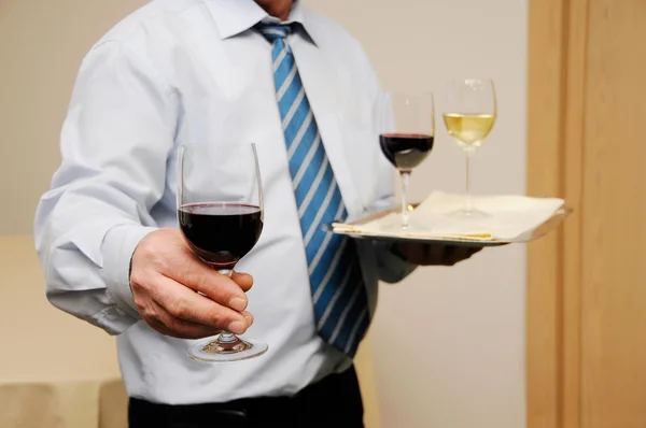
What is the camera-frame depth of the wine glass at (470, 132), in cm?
197.5
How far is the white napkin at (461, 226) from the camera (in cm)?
183.4
